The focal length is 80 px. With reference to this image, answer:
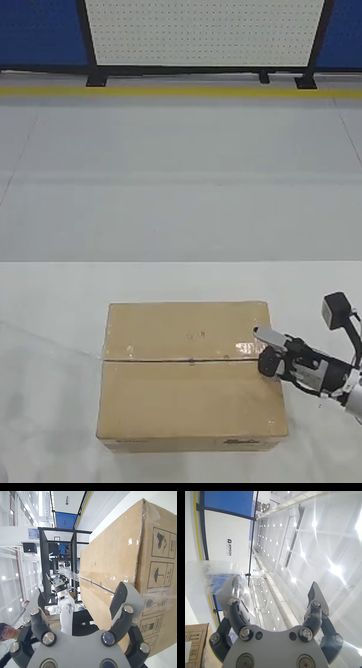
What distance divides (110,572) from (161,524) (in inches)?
3.66

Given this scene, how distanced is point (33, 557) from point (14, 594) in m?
2.167

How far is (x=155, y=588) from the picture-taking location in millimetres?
107

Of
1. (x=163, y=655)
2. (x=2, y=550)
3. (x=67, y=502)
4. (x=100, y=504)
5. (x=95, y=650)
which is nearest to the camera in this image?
(x=95, y=650)

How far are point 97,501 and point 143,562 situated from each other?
2.592 meters

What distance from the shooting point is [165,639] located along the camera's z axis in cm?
13.5

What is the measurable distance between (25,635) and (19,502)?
5.707m

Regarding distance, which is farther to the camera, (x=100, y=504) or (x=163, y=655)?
(x=100, y=504)

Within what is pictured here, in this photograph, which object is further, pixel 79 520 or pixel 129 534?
pixel 79 520

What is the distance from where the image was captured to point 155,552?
9.6 cm

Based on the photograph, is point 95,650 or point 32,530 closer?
point 95,650

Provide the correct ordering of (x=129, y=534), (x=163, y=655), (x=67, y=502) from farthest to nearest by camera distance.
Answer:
1. (x=67, y=502)
2. (x=163, y=655)
3. (x=129, y=534)

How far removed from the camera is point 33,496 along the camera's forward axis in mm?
3826

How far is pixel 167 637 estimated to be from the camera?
13.5 centimetres

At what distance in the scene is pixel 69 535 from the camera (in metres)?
3.686

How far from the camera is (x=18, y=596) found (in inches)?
158.46

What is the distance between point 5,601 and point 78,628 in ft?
14.122

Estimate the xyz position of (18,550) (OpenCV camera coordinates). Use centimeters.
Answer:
(-348.7, -140.0, 366.4)

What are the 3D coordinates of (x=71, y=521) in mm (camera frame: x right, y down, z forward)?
(-735, -2394, 3262)

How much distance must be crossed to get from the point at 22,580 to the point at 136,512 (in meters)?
5.420

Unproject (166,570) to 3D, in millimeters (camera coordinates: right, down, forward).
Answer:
(101, -11, 105)

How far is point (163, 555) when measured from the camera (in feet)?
0.326

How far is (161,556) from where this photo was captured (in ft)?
0.326
